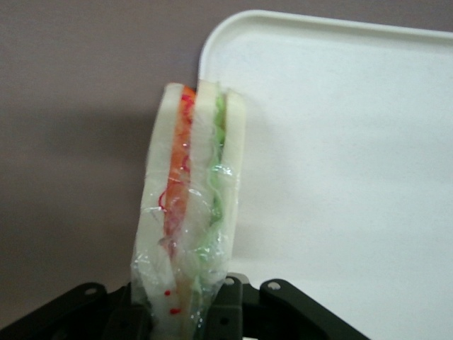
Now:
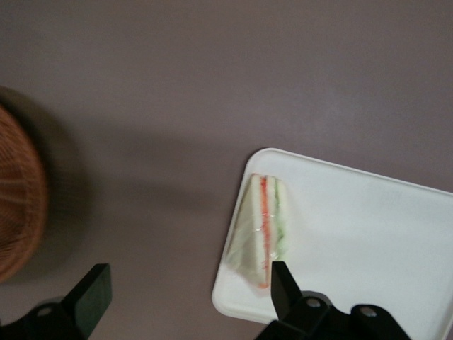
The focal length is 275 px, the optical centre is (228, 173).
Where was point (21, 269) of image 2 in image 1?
out of view
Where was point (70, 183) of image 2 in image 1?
out of view
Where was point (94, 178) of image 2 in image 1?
out of view
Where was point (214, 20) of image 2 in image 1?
out of view
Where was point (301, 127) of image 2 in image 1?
out of view
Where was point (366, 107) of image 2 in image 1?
out of view
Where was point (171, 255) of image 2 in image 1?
[91, 269]
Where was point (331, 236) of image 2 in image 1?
[395, 191]
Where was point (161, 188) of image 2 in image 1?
[37, 142]
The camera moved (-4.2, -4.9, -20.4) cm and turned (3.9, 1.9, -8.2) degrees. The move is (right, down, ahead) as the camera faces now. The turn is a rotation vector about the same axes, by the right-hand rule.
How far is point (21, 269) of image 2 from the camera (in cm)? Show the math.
Same point in image 1: out of view, so can't triangulate
Estimated depth ≈ 41.5 cm
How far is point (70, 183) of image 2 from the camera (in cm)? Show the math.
Same point in image 1: out of view, so can't triangulate
Estimated depth ≈ 39.2 cm
